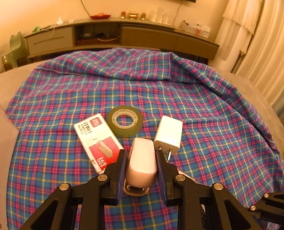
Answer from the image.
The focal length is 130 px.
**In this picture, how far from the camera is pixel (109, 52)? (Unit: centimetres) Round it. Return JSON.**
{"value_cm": 28}

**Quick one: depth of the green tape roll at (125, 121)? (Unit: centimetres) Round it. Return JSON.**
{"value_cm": 17}

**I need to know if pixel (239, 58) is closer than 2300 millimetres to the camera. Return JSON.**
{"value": true}

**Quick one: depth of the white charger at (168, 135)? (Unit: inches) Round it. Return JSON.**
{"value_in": 6}

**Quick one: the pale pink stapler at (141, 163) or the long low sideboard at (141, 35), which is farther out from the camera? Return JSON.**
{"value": "long low sideboard"}

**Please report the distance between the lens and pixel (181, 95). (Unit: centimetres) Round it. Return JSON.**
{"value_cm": 23}

